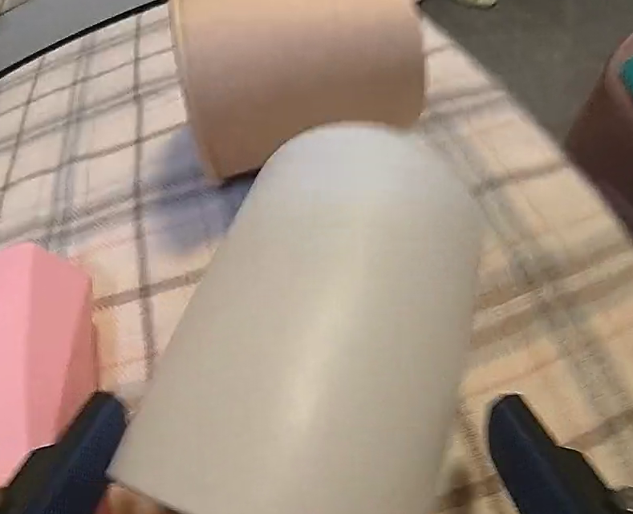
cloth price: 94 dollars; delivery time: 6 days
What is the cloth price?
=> 94 dollars
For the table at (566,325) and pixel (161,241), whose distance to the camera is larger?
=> Pixel (161,241)
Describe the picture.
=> A whitish cylinder lies between dark gripper fingers over a plaid cloth, with a peach-coloured cylinder behind it and a pink angular object to the left.
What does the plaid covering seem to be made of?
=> It seems to be made of woven fabric.
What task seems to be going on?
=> A gripper seems to be reaching for or holding a pale cylinder above a plaid cloth.
